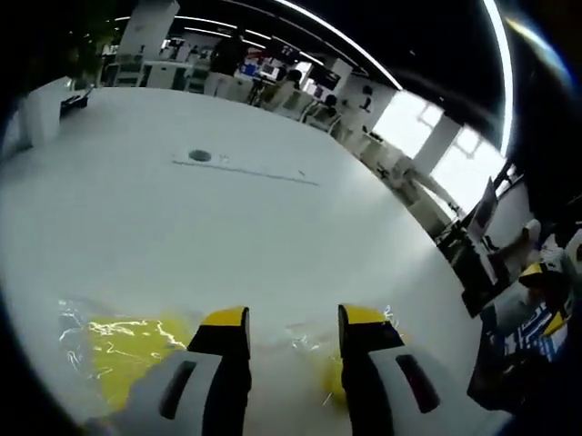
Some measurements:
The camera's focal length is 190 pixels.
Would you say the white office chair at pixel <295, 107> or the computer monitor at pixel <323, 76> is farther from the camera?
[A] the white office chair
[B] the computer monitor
B
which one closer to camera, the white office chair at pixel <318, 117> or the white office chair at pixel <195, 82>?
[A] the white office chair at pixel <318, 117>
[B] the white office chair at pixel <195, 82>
B
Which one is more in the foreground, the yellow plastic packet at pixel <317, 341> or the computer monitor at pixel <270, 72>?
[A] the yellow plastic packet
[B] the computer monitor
A
